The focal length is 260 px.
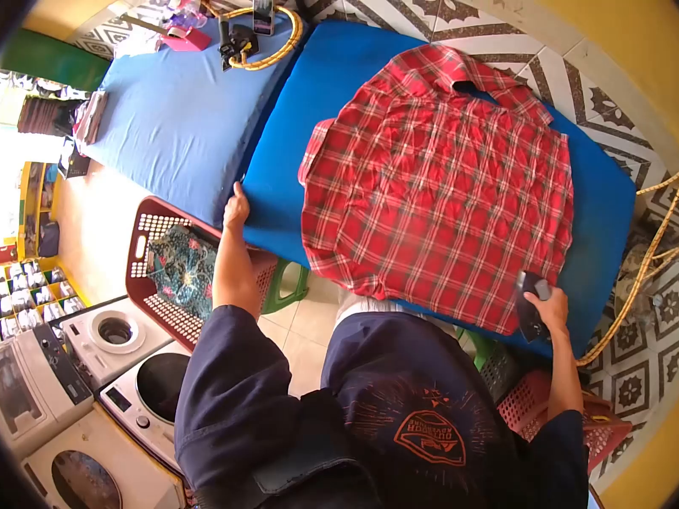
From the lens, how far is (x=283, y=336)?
1.514 meters

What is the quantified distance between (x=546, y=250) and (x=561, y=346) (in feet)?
0.911

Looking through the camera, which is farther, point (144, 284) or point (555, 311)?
point (144, 284)

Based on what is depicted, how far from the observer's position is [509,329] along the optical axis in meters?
0.568

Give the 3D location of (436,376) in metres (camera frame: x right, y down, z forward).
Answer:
(0.128, 0.166, 0.308)

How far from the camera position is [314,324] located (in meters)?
1.619

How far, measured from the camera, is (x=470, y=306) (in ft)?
1.926

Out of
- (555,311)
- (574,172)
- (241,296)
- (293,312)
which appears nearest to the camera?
(241,296)

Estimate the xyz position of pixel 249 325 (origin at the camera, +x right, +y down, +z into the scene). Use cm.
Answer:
(-12.1, 9.5, 32.8)

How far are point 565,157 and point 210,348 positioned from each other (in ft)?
2.810

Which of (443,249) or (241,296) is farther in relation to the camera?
(443,249)

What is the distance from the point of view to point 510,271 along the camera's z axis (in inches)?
21.85

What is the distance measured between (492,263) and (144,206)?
110.6cm

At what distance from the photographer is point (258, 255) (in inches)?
29.99

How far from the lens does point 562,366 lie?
0.322m

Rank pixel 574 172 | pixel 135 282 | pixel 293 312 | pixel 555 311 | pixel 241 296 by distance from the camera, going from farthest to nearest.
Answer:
pixel 293 312
pixel 135 282
pixel 574 172
pixel 555 311
pixel 241 296

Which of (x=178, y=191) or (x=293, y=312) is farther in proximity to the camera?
(x=293, y=312)

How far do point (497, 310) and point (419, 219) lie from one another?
1.052 feet

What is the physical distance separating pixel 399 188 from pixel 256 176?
1.159 feet

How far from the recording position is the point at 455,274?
0.586 m

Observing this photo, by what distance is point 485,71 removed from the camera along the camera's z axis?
48.6 centimetres

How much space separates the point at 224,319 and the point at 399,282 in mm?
421

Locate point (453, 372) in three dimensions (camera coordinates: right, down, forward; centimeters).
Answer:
(15.8, 16.8, 31.9)
